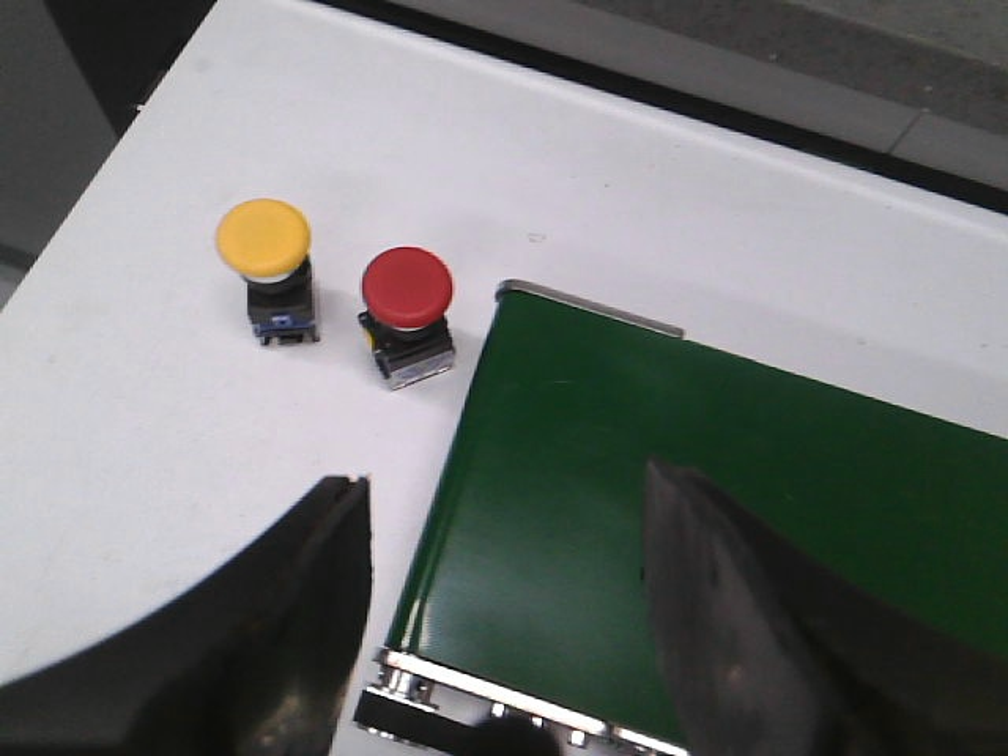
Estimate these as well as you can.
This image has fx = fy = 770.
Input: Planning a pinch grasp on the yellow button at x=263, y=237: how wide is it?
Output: Approximately 0.037 m.
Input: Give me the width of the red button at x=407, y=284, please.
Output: Approximately 0.037 m.
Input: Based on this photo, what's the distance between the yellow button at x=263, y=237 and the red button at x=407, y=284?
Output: Approximately 0.063 m.
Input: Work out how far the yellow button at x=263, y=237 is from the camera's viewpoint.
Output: Approximately 0.325 m.
